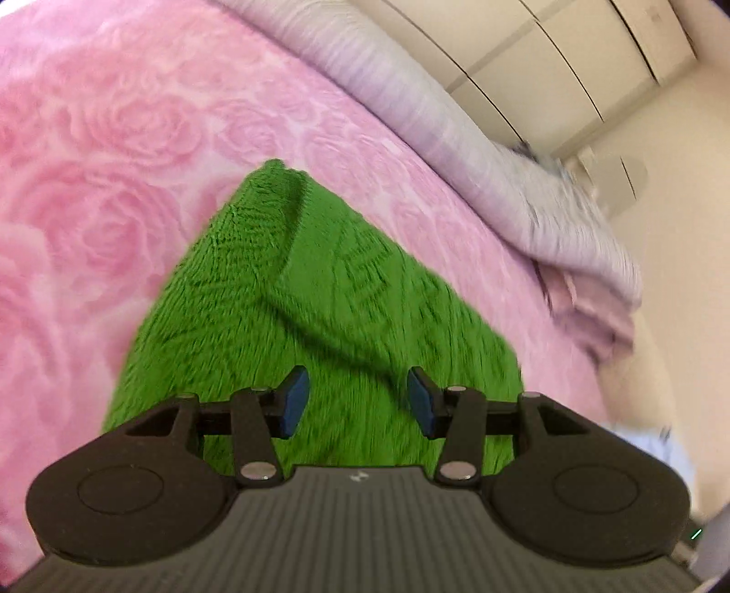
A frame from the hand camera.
What's the depth to the pink rose-patterned bed cover seen at (113, 192)? Answer: The pink rose-patterned bed cover seen at (113, 192) is at a depth of 0.172 m.
Which one is deeper in the image, the green fleece garment seen at (310, 296) or point (343, 76)? Answer: Measured from the camera, the farther of point (343, 76) and the green fleece garment seen at (310, 296) is point (343, 76).
Would you say point (443, 18) is behind point (349, 88), depth-wise, from the camera's view? Answer: yes
